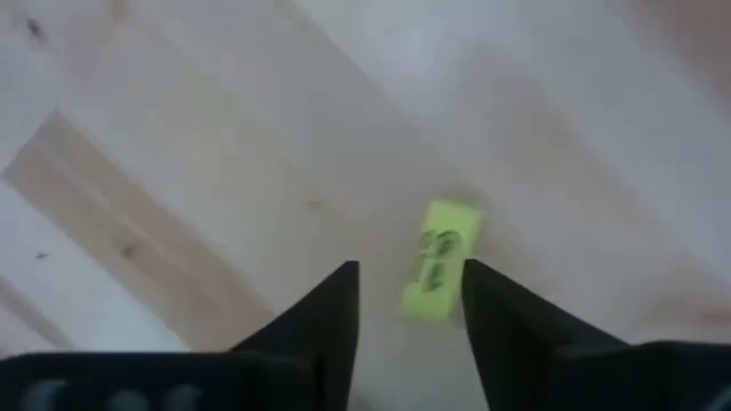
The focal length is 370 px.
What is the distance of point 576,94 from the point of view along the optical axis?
0.149 m

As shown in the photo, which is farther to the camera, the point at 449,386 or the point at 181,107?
the point at 449,386

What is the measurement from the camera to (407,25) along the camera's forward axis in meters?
0.144

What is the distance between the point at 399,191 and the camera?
0.154 meters

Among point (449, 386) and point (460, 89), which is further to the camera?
point (449, 386)

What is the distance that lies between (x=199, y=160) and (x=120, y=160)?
0.107 feet

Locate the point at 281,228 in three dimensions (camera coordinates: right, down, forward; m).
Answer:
(-0.038, 0.009, 0.156)

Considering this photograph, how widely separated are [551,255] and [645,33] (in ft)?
0.314

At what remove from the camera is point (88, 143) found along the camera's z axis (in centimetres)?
14.9

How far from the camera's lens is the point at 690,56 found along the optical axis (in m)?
0.147

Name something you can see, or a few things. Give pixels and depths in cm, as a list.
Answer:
- small yellow-green block eraser [441,262]: 15.9 cm

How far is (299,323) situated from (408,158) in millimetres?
100

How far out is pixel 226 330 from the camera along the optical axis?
16.3cm

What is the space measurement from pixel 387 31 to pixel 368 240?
0.084 m

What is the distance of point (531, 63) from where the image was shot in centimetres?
14.7

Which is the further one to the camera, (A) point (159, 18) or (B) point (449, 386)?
(B) point (449, 386)

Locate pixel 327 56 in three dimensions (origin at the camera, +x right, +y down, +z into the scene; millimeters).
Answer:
(-18, -59, 146)

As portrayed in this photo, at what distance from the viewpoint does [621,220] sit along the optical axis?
15.7 cm
